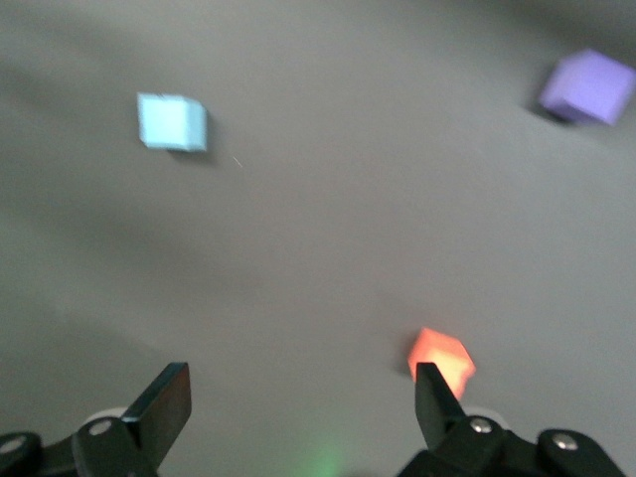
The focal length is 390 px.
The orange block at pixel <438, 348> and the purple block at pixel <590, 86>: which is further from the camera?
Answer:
The orange block
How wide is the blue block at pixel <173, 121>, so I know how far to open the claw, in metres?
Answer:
0.086 metres
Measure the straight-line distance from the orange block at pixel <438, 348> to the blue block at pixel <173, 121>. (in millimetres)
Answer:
483 millimetres
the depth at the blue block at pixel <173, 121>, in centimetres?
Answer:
49.9 centimetres
